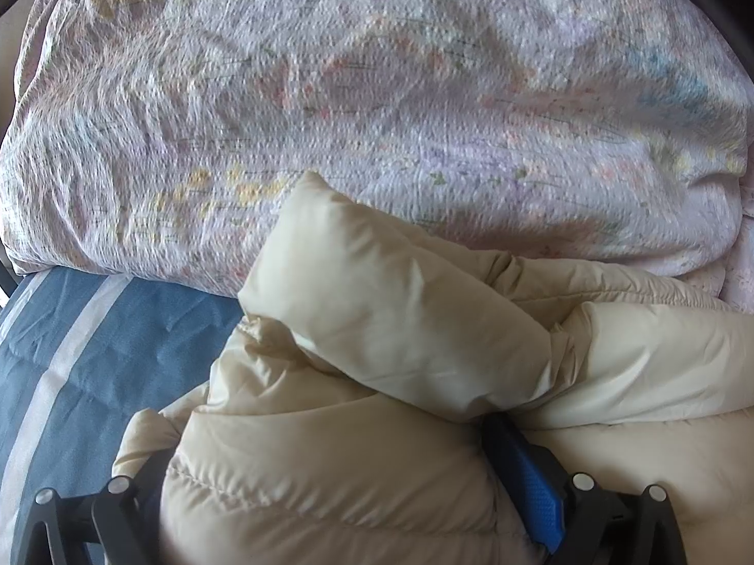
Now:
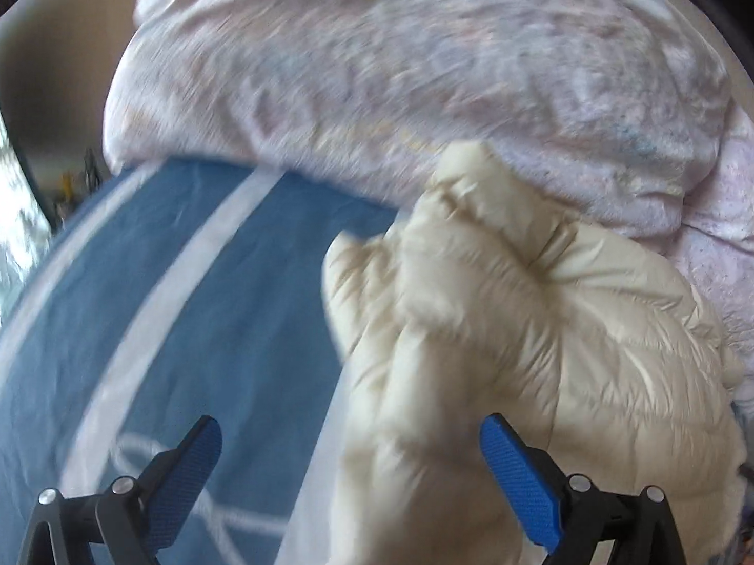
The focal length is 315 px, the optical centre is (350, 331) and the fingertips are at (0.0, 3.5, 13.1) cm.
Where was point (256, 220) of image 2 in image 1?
[88, 354]
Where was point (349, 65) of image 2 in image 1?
[133, 99]
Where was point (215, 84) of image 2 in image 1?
[38, 181]
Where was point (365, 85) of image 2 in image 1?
[159, 119]
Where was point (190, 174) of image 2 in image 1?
[62, 285]
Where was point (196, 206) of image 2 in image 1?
[51, 334]
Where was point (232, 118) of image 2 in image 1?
[58, 217]
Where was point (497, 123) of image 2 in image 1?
[394, 97]
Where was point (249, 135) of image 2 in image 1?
[74, 237]
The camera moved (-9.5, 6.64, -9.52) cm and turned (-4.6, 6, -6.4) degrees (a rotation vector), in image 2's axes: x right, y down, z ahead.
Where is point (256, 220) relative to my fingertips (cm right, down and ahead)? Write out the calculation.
In image 1: (88, 354)
Lens distortion: too large to triangulate
Estimated depth ≈ 20.8 cm
Right of the camera ≈ -6.7 cm
Down from the camera ≈ -8.0 cm
Offset = (right, down, depth) − fingertips = (-6.7, -8.0, 20.8) − (0.0, 3.5, 13.1) = (-6.7, -11.5, 7.7) cm
Between the fingers? no
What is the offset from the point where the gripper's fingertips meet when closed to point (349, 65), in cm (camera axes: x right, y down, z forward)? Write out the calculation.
In image 1: (133, 99)
Lens distortion: too large to triangulate
Estimated depth ≈ 16.6 cm
Right of the camera ≈ -0.1 cm
Down from the camera ≈ -19.2 cm
Offset = (right, down, depth) − fingertips = (-0.1, -19.2, 16.6) − (0.0, 3.5, 13.1) = (-0.1, -22.7, 3.5) cm
Between the fingers? no
